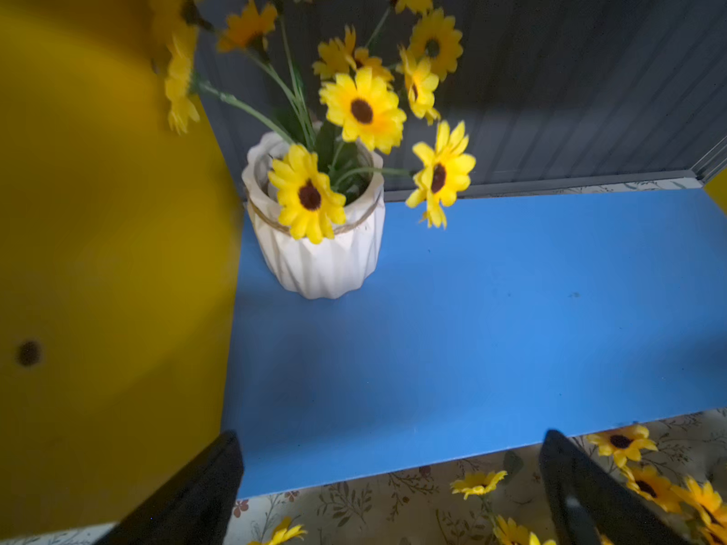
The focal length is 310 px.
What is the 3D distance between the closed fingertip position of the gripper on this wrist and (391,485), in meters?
0.244

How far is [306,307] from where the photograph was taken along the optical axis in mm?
228

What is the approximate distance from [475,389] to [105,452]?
18.5 cm

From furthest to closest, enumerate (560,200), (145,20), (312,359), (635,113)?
(635,113) > (560,200) > (312,359) > (145,20)

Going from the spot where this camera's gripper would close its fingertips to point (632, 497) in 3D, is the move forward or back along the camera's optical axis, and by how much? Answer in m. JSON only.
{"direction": "back", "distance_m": 0.033}

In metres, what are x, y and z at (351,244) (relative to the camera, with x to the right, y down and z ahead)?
(-0.006, -0.016, 0.188)

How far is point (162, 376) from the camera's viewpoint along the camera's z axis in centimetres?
13.7

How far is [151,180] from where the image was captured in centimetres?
13.9

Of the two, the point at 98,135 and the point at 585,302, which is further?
the point at 585,302

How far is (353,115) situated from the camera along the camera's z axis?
0.441 ft

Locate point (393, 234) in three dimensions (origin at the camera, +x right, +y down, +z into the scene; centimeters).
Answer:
(2.7, -3.1, 26.2)

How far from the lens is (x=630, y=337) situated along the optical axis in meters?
0.220

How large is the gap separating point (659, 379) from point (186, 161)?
1.111ft

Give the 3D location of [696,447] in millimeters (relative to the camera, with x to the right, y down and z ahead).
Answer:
(372, 183, 308)

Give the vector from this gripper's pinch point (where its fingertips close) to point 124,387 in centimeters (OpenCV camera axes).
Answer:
(-9.1, -1.3, 1.9)

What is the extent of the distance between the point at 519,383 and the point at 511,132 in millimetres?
390

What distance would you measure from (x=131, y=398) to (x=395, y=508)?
260mm

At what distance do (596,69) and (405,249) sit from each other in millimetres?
392

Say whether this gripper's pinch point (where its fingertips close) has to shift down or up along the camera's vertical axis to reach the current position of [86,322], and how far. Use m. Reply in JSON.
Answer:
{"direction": "up", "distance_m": 0.036}

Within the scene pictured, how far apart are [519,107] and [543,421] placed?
402 mm

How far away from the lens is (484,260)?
252mm

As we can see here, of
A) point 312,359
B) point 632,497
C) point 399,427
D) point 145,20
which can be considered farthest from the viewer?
point 312,359

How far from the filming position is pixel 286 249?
7.39 inches

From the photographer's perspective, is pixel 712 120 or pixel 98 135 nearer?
pixel 98 135

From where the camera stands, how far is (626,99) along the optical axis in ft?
1.409

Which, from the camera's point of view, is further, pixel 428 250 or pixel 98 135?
pixel 428 250

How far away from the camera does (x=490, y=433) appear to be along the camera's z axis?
18.7 centimetres
